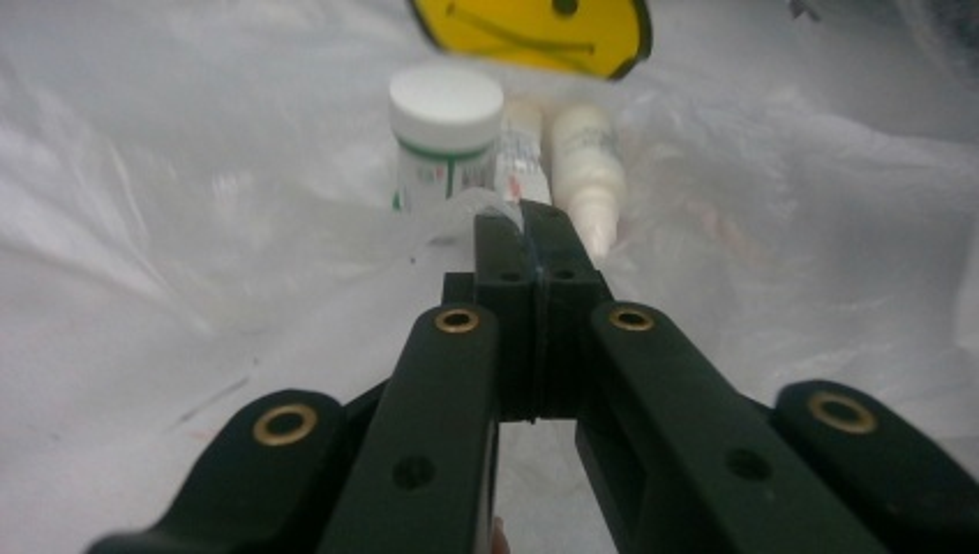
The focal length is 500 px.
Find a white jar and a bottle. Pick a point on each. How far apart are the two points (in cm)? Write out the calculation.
White jar: at (444, 98), depth ≈ 18.9 cm
Bottle: at (585, 165), depth ≈ 23.4 cm
Gap across the image ≈ 6.3 cm
Depth gap = 23.4 − 18.9 = 4.5 cm
Straight-line distance = √(gap across the image² + depth gap²) = √(6.3² + 4.5²) = 7.7 cm
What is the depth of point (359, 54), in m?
0.268
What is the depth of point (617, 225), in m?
0.222
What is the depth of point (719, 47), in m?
0.357
